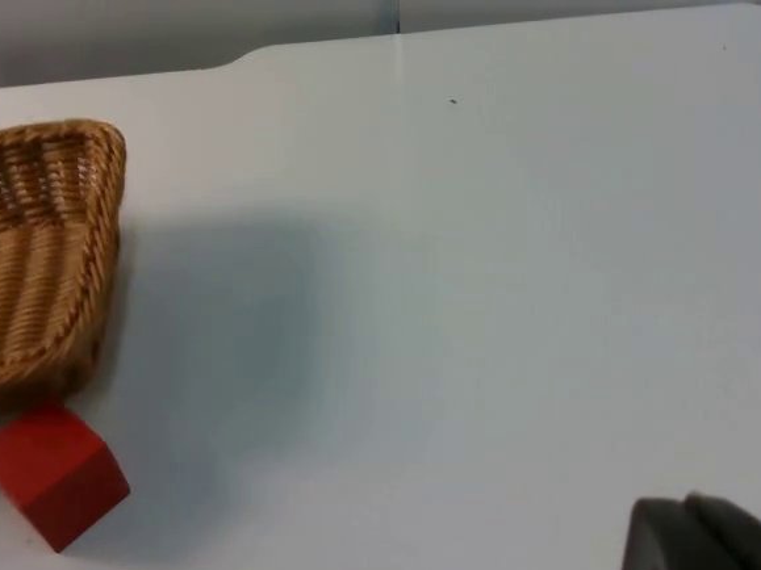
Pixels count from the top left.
Which half of the picture (right or left) would you mask so that the basket located at x=40, y=184 disappears?
Left
Which vertical edge of the picture, right or left, is nearest to the cube located at x=47, y=462?
Left
